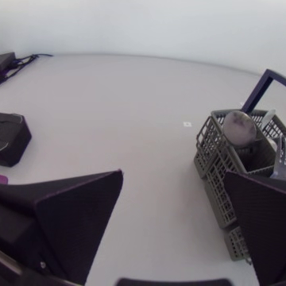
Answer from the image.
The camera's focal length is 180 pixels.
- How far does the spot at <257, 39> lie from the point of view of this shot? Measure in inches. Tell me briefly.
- Estimated at 21.9 inches.
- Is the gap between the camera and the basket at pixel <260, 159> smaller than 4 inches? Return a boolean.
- False
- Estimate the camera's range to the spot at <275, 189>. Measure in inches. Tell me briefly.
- That's 2.1 inches.
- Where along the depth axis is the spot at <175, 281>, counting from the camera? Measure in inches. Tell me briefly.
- The spot at <175, 281> sits about 7.8 inches away.
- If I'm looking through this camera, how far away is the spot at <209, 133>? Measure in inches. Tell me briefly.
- That's 10.7 inches.
